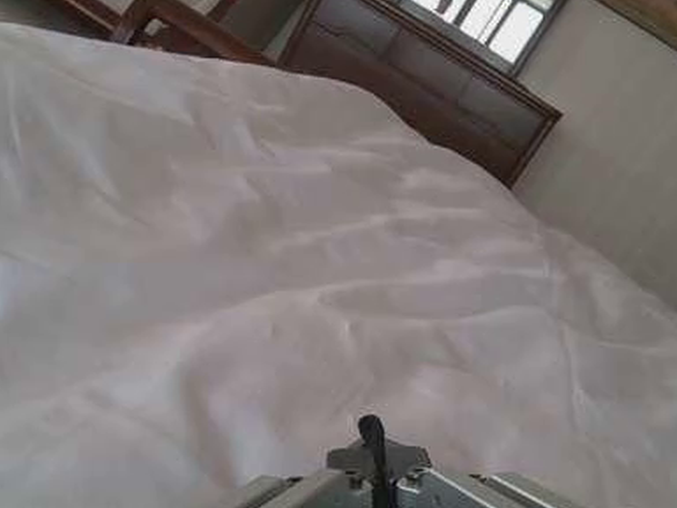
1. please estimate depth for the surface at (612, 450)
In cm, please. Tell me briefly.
Somewhere near 43.2 cm.
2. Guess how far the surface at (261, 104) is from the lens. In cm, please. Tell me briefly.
72.8 cm from the camera.
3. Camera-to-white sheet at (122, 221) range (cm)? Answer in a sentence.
It's roughly 33.5 cm from the lens.
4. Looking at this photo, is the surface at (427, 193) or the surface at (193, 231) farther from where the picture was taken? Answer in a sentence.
The surface at (427, 193) is farther.
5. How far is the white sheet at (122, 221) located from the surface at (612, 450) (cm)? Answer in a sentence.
I get 32.5 cm.
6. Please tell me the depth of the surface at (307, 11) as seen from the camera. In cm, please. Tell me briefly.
Approximately 300.7 cm.
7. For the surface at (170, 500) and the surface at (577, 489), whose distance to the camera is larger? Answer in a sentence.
The surface at (577, 489) is further.
